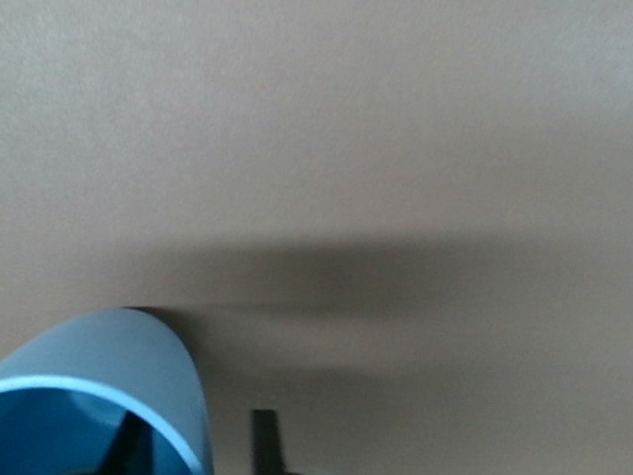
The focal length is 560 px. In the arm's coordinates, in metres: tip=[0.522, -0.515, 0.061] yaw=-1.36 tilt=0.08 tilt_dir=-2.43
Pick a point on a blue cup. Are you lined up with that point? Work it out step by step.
Blue cup: pixel (38, 420)
Spot straight below the gripper: (199, 442)
Gap right in the image ≈ -0.058 m
Gap up in the image ≈ -0.010 m (measured parallel to the ground, though from here the point appears above the landing spot)
Image right, in the arm's axes = (cos(yaw), sin(yaw)) = (cos(-1.36), sin(-1.36)) = (0.209, -0.978)
Image up, in the arm's axes = (-sin(yaw), cos(yaw)) = (0.978, 0.209)
Move = gap right × image right + gap up × image up = -0.058 × (0.209, -0.978) + (-0.010) × (0.978, 0.209) = (-0.022, 0.055) m
Target = tip + move = (0.522, -0.515) + (-0.022, 0.055) = (0.500, -0.460) m
Distance to move = √((-0.022)² + 0.055²) = 0.059 m
Lined up (within 0.02 m)? 0.059 ≥ 0.02, so no
